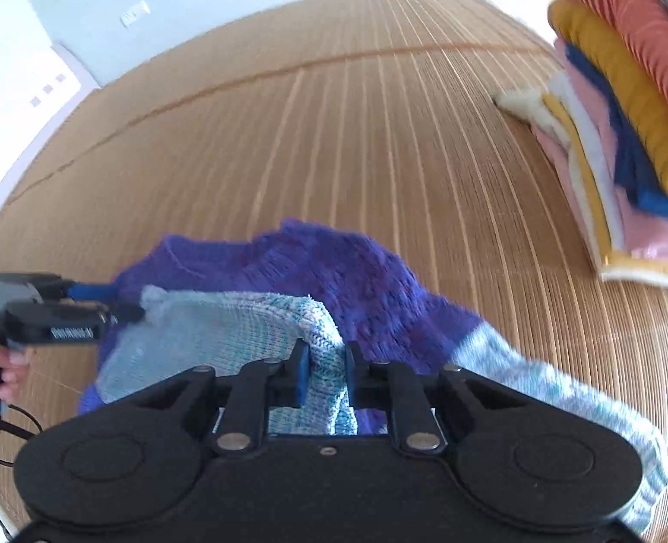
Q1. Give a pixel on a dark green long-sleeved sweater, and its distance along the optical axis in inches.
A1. Not found.

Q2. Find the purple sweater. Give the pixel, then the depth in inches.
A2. (351, 279), 9.0 in

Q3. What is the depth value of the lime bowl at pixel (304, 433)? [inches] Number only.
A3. Not in frame.

